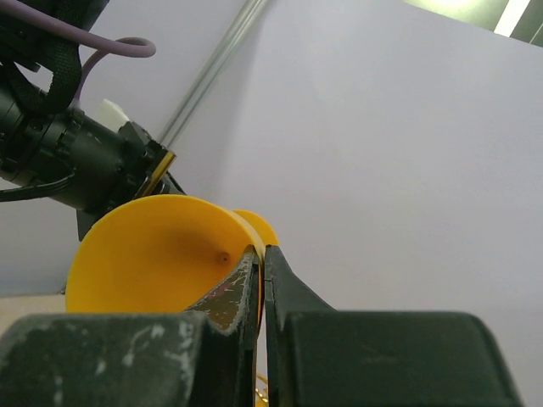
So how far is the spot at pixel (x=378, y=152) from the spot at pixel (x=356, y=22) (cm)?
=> 30.6 centimeters
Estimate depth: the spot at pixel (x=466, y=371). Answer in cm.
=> 3.0 centimeters
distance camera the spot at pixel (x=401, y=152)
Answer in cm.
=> 64.1 centimeters
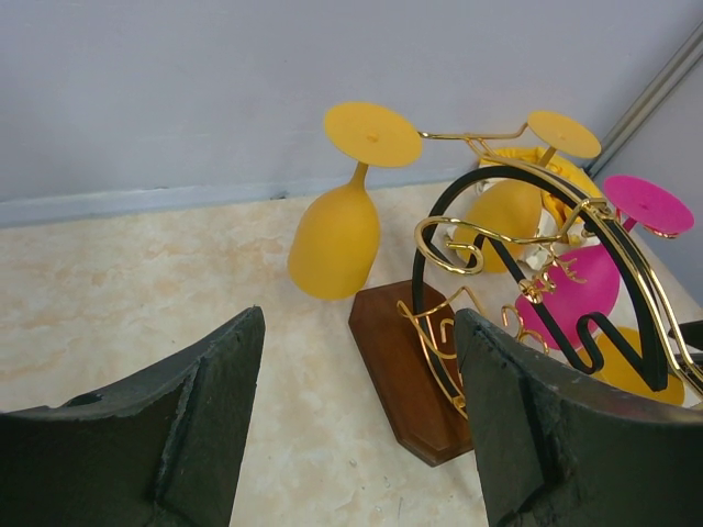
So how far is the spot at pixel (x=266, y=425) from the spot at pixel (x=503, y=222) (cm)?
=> 32.6 centimeters
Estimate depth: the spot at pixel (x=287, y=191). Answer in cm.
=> 63.3 centimeters
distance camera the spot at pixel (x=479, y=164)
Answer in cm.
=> 74.4 centimeters
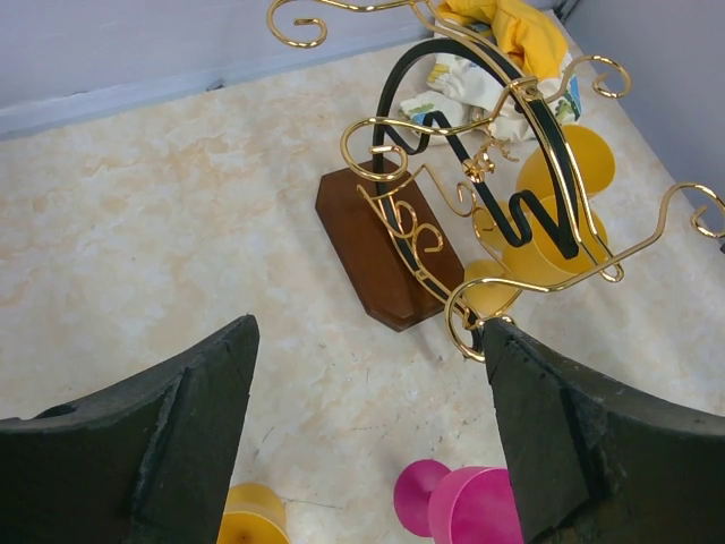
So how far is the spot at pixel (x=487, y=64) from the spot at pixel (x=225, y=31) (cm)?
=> 38.9 centimeters
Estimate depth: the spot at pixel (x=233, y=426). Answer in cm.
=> 12.6 centimeters
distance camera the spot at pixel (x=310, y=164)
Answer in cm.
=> 57.0 centimeters
